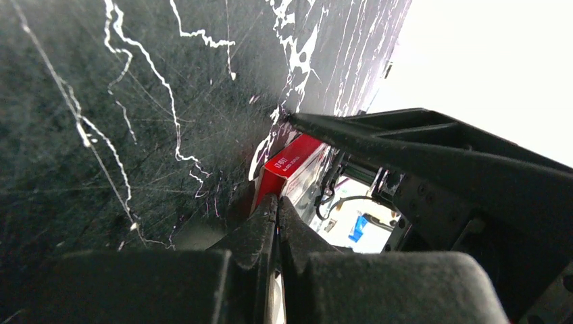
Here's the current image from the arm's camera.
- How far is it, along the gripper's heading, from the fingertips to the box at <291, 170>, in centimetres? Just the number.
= 1
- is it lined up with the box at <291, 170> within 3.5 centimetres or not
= Yes.
